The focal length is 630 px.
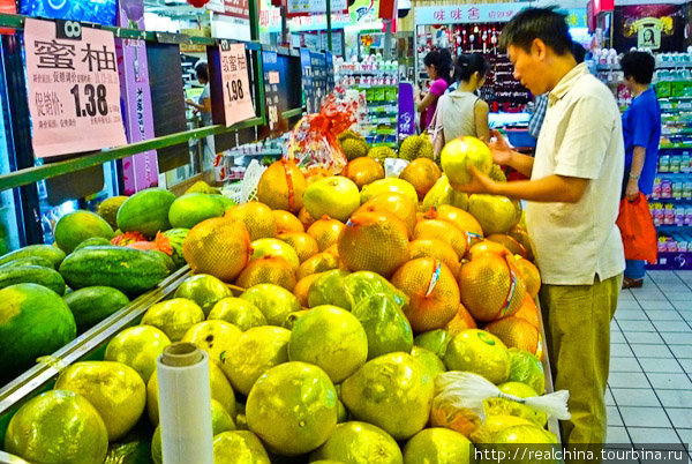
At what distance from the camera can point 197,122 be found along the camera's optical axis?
6172 mm

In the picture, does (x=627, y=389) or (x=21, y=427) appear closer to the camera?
(x=21, y=427)

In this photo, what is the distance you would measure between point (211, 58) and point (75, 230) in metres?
0.88

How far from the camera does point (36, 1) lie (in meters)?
3.90

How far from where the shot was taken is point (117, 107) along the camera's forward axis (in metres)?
1.68

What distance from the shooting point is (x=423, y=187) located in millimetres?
3016

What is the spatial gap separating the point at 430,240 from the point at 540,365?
0.52m

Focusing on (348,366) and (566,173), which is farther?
(566,173)

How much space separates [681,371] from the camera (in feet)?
13.8

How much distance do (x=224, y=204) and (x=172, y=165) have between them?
1.23 ft

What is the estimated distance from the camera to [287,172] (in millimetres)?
2639

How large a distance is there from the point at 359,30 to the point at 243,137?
12.2 metres

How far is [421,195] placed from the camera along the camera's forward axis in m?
3.04

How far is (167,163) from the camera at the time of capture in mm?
2162

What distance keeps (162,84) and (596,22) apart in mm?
8317

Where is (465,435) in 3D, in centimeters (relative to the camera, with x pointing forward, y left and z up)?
(130, -25, -42)

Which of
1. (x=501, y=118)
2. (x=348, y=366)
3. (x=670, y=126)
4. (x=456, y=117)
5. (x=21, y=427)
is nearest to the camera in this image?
(x=21, y=427)

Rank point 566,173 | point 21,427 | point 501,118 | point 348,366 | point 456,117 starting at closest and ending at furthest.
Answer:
point 21,427
point 348,366
point 566,173
point 456,117
point 501,118

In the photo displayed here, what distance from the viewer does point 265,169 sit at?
2.91 metres

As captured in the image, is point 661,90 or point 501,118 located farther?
point 501,118

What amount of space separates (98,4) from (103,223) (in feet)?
9.43

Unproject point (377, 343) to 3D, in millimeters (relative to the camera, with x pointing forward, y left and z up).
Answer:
(1411, -71, -250)

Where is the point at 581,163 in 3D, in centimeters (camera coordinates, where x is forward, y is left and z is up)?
(224, -84, 24)
